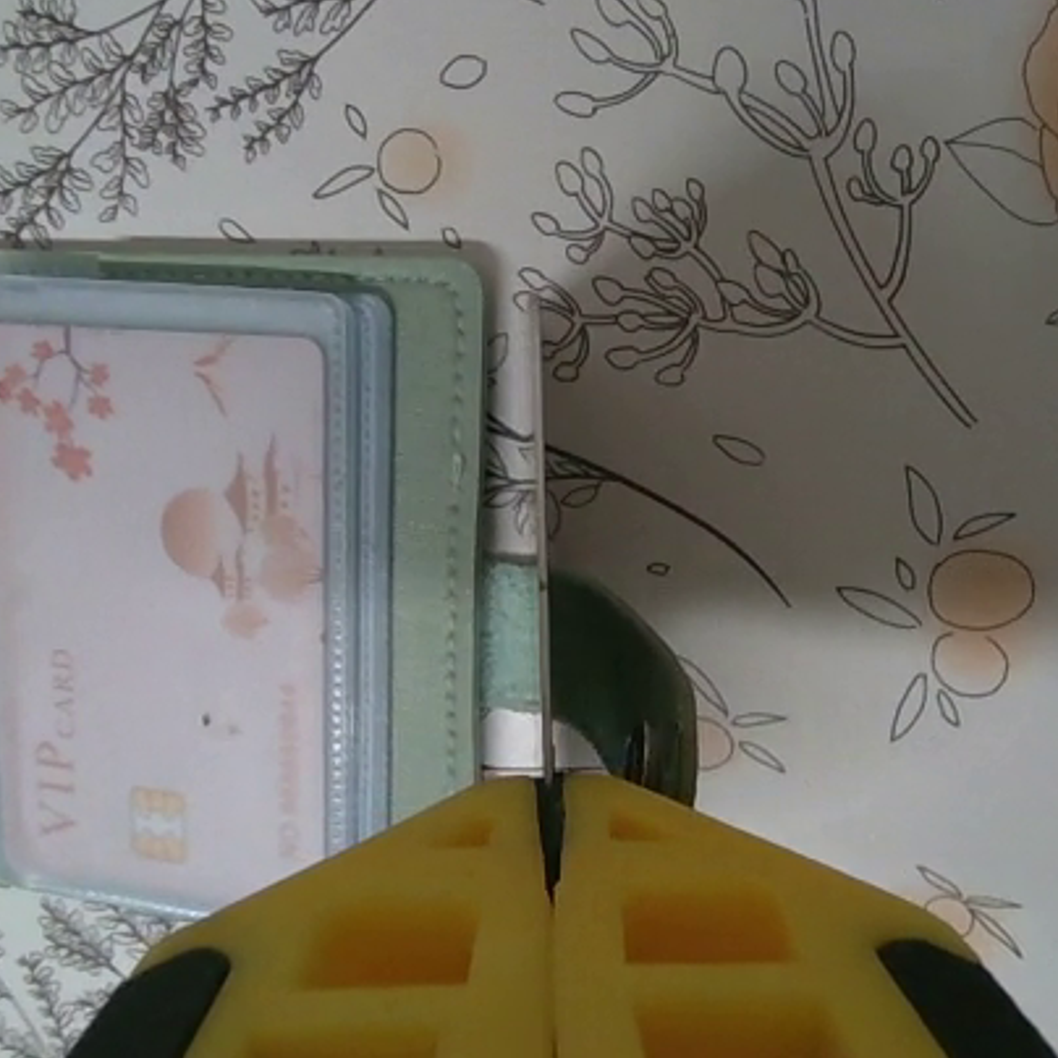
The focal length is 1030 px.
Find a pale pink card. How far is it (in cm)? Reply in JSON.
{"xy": [153, 459], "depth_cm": 14.6}
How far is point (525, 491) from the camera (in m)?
0.143
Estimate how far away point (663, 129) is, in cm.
13.1
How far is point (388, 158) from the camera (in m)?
0.140
